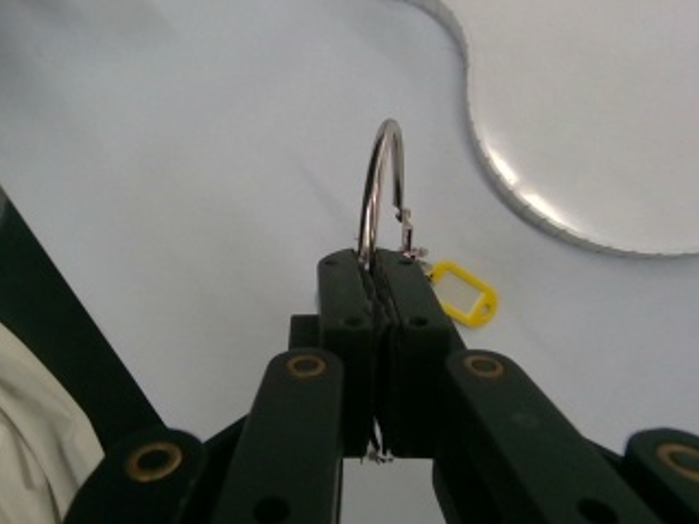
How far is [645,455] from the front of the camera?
2.26 inches

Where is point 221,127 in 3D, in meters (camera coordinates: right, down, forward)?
(-0.077, -0.080, 0.280)

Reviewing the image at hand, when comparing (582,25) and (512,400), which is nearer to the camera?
(512,400)

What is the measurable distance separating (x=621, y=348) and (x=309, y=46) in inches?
8.97

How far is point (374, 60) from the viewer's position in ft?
0.867

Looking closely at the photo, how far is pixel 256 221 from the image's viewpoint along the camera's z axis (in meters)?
0.270

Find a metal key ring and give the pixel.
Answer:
[381, 191]

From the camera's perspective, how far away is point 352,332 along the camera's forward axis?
3.16 inches

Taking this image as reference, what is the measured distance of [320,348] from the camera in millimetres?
81

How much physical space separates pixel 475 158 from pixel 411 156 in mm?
33

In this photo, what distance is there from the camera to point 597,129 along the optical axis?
0.746 feet

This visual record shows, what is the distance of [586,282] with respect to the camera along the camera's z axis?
9.19 inches

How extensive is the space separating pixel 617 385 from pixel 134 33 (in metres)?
0.342

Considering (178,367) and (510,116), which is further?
(178,367)

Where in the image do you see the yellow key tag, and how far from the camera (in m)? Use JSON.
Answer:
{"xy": [461, 293], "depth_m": 0.245}

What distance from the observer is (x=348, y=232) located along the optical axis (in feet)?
0.851

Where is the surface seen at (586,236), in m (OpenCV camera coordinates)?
(0.109, -0.012, 0.224)

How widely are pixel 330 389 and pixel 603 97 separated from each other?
22.4 centimetres

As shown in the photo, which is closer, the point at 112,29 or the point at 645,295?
the point at 645,295
